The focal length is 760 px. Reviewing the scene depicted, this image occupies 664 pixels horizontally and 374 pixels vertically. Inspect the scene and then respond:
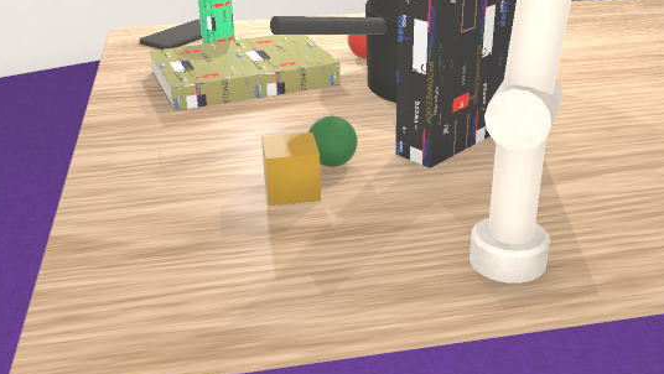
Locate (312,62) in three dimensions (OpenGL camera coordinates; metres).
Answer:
(-0.027, 0.179, -1.091)

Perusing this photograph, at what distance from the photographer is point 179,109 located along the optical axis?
1.028 meters

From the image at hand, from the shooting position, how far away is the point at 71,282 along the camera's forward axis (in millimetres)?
684

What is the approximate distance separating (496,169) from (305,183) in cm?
22.6

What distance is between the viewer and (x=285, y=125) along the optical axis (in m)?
0.978

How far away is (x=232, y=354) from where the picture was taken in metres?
0.605

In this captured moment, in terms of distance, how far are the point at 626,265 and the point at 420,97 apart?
0.286 metres

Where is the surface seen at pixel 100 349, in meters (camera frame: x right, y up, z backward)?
(-0.182, -0.128, -0.603)

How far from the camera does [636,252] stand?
0.705 m

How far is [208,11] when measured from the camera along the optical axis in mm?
1197

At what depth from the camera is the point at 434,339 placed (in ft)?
2.082

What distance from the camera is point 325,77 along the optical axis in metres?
1.089

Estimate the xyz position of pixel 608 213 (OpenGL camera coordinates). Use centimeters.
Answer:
(28.5, -2.7, -76.8)

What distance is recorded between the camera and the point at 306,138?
2.665 feet
